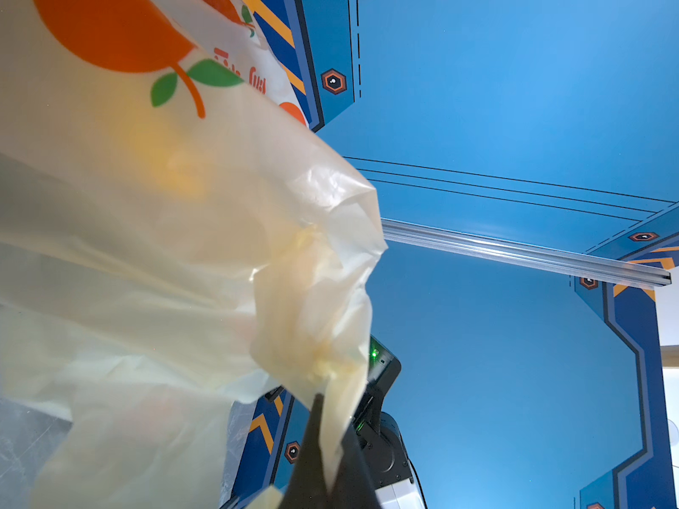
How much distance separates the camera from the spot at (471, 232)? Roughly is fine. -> 82 cm
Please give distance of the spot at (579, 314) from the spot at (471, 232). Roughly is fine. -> 33 cm
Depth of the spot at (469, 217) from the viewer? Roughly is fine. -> 76 cm
